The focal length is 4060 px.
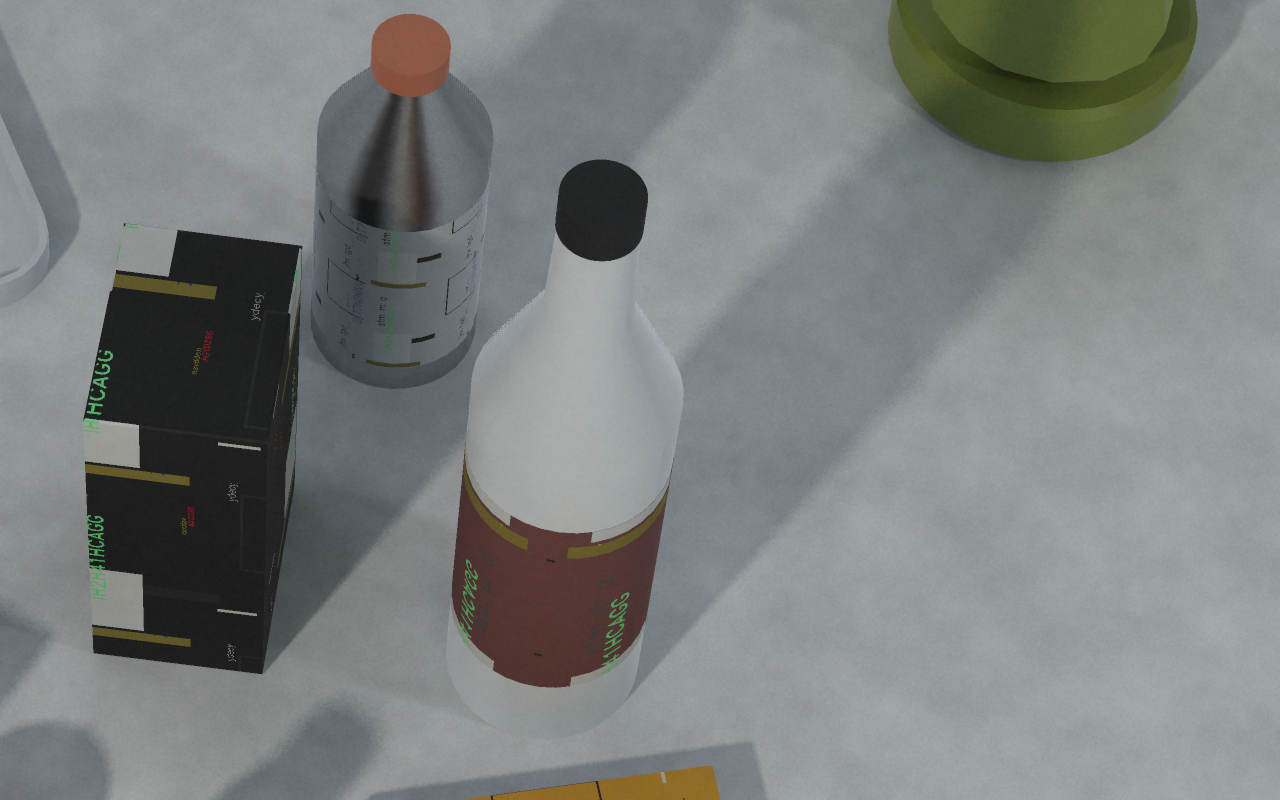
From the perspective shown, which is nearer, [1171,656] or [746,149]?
[1171,656]

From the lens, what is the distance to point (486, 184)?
1.594m

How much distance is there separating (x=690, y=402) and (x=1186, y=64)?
0.276 m

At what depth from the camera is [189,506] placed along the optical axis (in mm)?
1491

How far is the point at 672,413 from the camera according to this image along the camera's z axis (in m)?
1.441

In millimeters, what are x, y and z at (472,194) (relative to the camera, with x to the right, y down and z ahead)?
(-65, -80, 1581)

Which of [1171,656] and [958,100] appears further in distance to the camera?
[958,100]

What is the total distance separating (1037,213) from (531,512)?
383mm

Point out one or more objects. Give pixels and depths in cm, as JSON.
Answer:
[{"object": "bottle", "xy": [400, 212], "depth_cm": 156.9}]

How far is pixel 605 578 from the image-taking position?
149.0 cm

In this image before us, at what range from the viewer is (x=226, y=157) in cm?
172.8

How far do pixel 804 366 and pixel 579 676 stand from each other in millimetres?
210

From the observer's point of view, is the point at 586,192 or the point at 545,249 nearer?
the point at 586,192

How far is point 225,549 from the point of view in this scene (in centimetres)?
151.3

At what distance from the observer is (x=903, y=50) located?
1.768 metres

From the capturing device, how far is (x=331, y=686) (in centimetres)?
158.7

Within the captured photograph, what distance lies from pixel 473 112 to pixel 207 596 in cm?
21.3

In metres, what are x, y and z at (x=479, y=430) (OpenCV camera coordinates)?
(-0.057, 0.011, 1.443)
